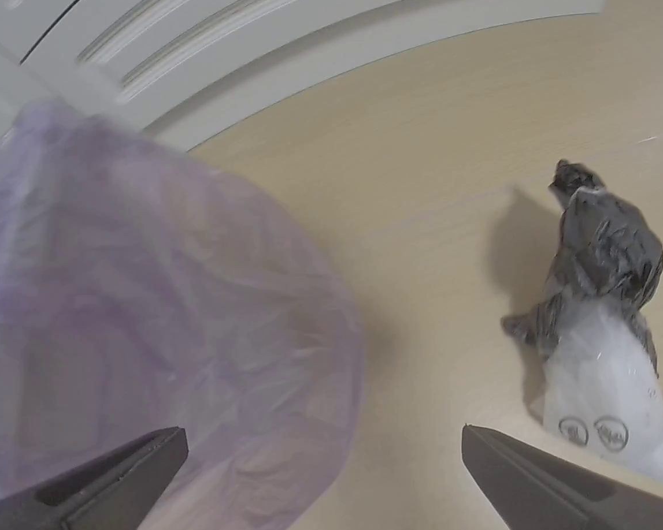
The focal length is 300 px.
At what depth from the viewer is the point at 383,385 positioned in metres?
0.240

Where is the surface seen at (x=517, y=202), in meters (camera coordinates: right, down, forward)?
(0.177, -0.061, 0.258)

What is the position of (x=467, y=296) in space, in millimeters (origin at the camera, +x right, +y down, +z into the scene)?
(117, 26, 245)

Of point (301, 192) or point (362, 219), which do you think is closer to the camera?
point (362, 219)

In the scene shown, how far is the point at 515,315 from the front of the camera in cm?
22.7

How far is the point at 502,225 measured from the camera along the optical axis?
0.839 feet

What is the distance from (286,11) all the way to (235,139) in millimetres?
185

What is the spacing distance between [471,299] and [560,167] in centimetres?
12.7

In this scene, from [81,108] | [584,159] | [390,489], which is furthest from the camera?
[81,108]

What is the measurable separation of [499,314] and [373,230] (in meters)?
0.138

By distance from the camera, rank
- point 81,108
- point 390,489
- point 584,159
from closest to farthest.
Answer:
point 390,489
point 584,159
point 81,108

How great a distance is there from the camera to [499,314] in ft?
0.759

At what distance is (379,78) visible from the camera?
365 millimetres

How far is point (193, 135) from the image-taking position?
1.332ft

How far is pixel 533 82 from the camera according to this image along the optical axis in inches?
11.71

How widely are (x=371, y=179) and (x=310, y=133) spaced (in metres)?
0.115

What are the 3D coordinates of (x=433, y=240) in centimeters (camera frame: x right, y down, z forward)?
(9.4, -2.3, 27.1)

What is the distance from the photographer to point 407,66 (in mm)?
359

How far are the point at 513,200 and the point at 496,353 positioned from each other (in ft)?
0.471

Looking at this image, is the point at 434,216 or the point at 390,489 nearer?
the point at 390,489

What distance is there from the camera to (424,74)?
0.346 m

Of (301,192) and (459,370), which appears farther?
(301,192)
